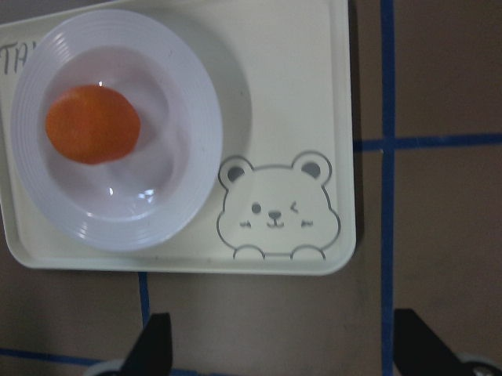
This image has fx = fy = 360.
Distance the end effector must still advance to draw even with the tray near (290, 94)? Roughly 173 mm
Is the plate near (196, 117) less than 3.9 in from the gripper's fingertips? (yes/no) No
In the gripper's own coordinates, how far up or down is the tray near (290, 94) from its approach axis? Up by 121 mm
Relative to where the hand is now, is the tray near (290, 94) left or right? Right
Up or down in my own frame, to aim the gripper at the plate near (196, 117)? Up
